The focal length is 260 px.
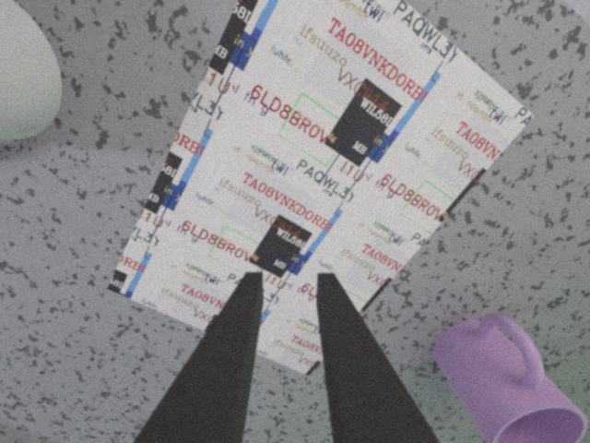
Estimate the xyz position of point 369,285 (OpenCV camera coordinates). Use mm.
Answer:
(67, 58, 238)

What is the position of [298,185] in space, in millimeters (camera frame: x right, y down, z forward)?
(2, -27, 203)

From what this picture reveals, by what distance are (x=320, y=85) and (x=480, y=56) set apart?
108 mm

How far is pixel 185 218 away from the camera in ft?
0.686

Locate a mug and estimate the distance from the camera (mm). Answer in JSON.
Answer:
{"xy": [504, 384], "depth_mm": 200}

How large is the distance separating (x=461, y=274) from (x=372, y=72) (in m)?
0.186

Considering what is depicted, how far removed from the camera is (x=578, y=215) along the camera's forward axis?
0.723 feet

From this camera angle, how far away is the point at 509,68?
179 mm

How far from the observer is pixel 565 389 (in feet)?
0.975

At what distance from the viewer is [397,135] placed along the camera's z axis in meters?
0.192

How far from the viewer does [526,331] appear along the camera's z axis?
0.264 m

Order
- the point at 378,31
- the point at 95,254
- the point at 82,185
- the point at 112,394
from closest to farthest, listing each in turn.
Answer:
the point at 378,31 → the point at 82,185 → the point at 95,254 → the point at 112,394

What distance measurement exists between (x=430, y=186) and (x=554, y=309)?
189 mm

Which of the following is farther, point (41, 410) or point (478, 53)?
point (41, 410)

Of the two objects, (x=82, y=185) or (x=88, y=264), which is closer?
(x=82, y=185)

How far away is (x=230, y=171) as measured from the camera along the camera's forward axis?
197mm

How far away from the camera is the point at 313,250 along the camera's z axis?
223 mm
